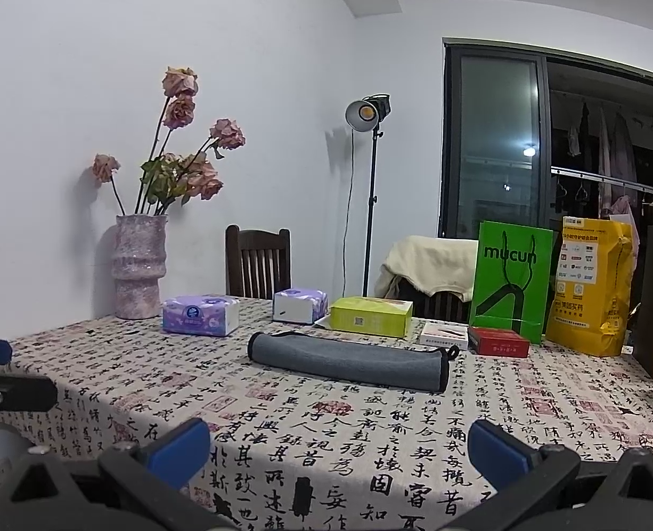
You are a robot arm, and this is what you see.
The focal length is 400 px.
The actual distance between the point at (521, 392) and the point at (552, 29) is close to 2.59 meters.
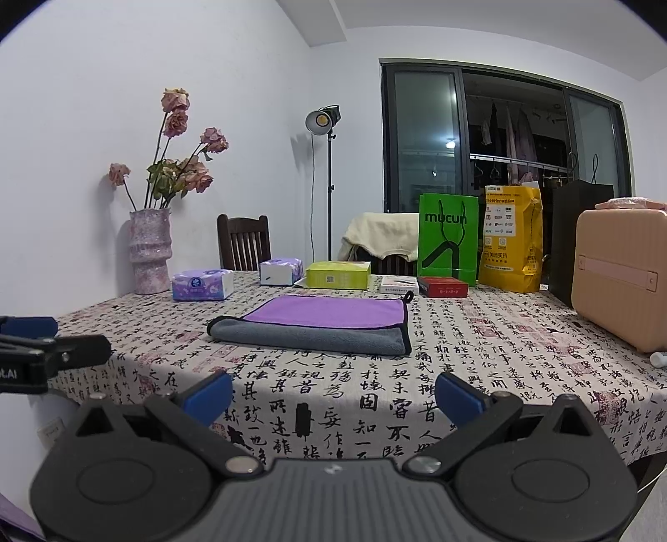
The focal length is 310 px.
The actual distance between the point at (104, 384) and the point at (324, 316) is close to 0.40 meters.
